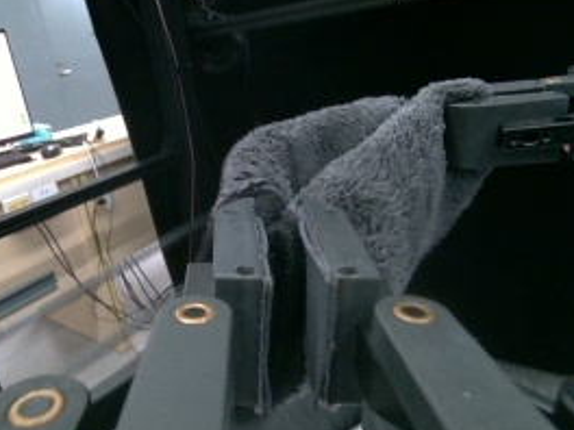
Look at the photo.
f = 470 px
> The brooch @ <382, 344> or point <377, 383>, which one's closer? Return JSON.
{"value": null}
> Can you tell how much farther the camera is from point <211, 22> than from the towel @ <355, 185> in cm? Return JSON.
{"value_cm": 113.1}
